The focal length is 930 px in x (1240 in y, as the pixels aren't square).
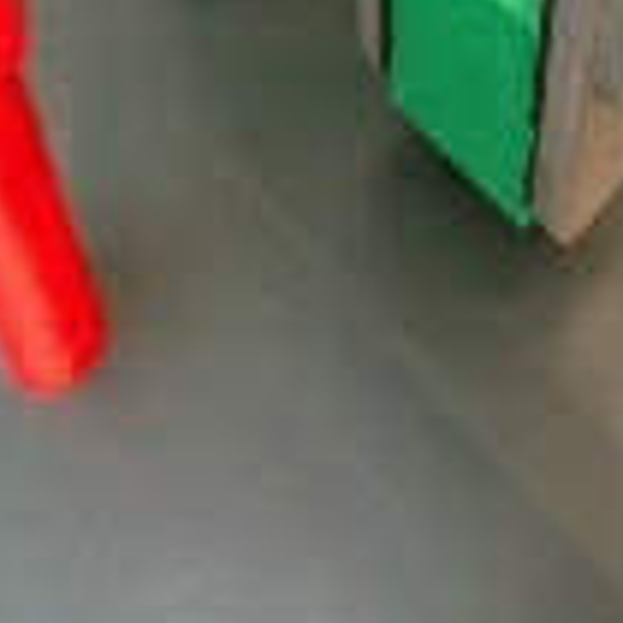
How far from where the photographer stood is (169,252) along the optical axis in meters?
0.155

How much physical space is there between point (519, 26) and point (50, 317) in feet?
0.239

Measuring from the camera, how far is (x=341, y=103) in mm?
167

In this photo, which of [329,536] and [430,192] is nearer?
[329,536]

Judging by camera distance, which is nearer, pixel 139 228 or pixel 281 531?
pixel 281 531

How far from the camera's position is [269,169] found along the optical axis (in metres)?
0.161

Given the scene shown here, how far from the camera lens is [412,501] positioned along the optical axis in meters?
0.129

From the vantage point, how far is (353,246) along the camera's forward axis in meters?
0.151

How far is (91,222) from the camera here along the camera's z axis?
0.159 metres

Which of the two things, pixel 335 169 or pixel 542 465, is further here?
pixel 335 169

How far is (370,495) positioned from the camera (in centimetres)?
13.0

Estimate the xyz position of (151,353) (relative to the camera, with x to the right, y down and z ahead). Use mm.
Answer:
(-24, 5, 145)

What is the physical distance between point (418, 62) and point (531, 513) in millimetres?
61

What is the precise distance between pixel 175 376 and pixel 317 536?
0.030 m

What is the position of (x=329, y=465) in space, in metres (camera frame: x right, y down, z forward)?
(0.003, 0.016, 0.133)

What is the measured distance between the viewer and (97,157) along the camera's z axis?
0.166 metres

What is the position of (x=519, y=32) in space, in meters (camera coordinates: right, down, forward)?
(0.030, -0.030, 0.131)

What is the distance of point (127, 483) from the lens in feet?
0.444

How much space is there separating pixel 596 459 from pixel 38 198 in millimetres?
80

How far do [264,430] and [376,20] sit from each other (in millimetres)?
58
